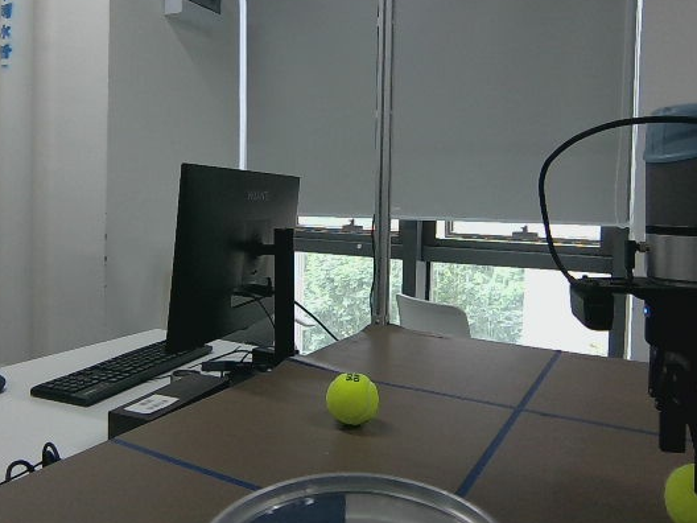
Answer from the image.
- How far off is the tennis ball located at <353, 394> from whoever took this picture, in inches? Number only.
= 30.9
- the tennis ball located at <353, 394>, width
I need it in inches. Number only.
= 2.6
